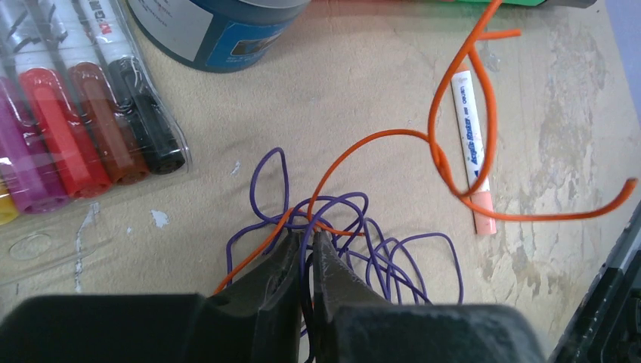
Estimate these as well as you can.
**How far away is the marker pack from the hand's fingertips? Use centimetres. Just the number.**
9.0

